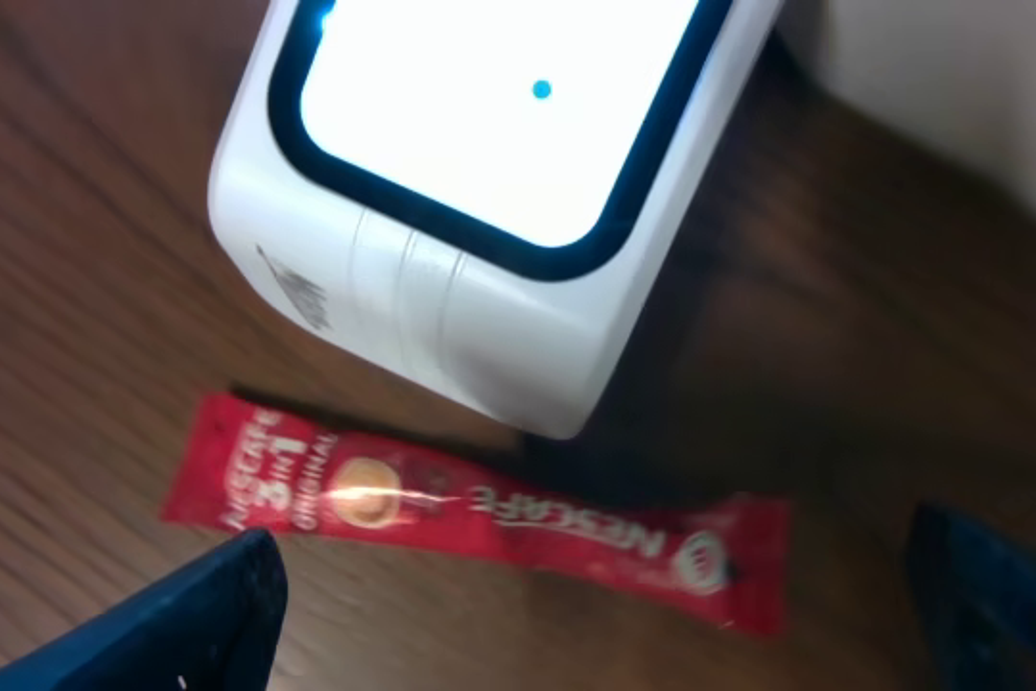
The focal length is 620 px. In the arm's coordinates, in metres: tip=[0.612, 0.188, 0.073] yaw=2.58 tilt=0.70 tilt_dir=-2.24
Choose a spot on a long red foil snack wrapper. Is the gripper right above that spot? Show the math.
Long red foil snack wrapper: at (286, 476)
Going straight down, the gripper lands at: (555, 548)
Gap right in the image: about -0.067 m
Gap up in the image: about 0.017 m
Image right, in the arm's axes = (cos(yaw), sin(yaw)) = (cos(2.58), sin(2.58)) = (-0.846, 0.533)
Image up, in the arm's axes = (-sin(yaw), cos(yaw)) = (-0.533, -0.846)
Move = gap right * image right + gap up * image up = -0.067 * (-0.846, 0.533) + 0.017 * (-0.533, -0.846) = (0.048, -0.050) m
Target = tip + move = (0.612, 0.188) + (0.048, -0.050) = (0.660, 0.138) m
Distance to move = sqrt(0.048^2 + (-0.050)^2) = 0.069 m
Lined up (within 0.02 m)? 0.069 >= 0.02, so no
